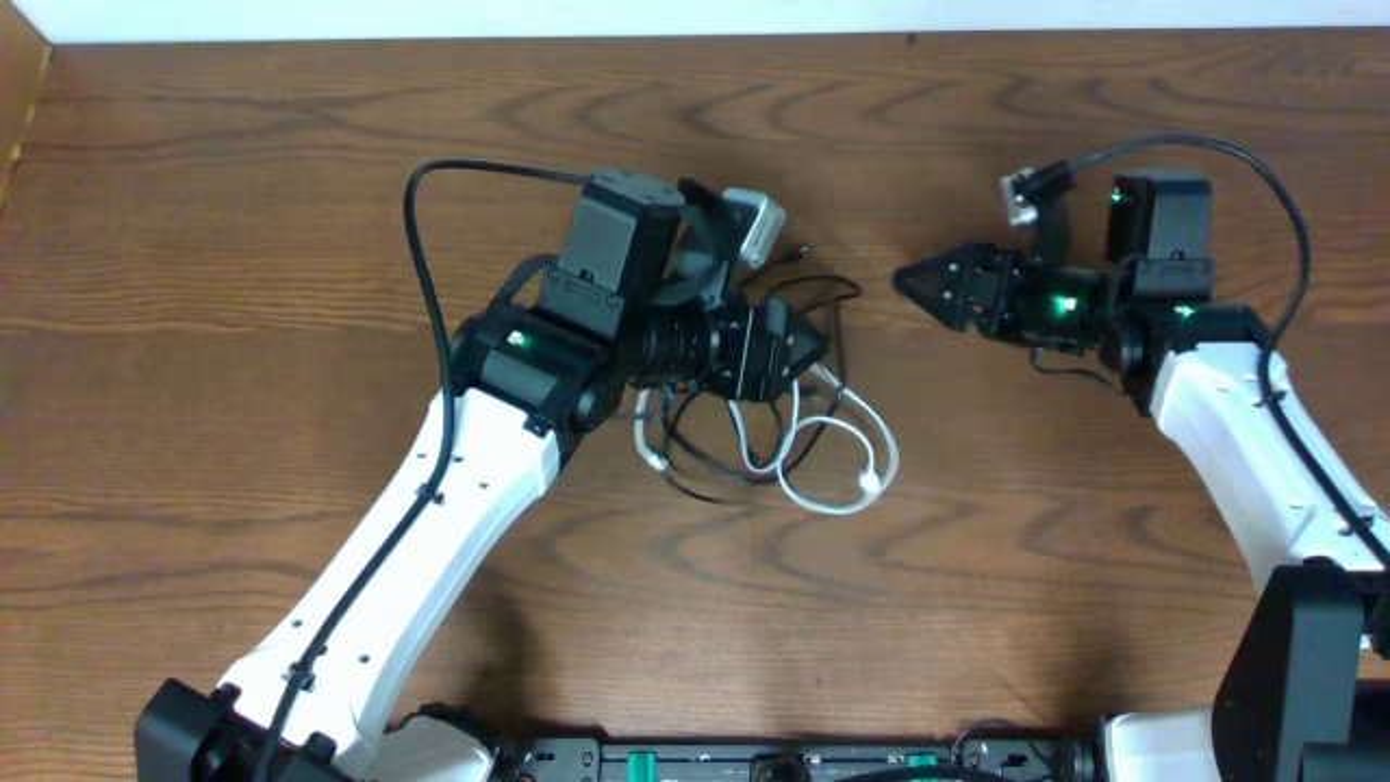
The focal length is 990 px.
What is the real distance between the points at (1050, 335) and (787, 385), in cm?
21.1
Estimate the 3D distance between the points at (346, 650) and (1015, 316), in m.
0.519
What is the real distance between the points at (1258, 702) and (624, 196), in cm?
38.9
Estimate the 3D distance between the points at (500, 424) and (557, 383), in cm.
3.5
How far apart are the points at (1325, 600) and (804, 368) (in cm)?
33.5
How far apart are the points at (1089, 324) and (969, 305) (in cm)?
8.4
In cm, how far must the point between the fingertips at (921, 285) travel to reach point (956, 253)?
7.7
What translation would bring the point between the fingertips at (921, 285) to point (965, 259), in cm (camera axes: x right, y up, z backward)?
1.3, 1.0, 8.4
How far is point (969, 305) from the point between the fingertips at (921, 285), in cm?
8.7
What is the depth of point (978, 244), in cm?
72.2
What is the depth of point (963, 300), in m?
0.725
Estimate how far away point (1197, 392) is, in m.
0.555
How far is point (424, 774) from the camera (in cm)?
58.2
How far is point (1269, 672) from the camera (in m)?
0.442
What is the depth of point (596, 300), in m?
0.541
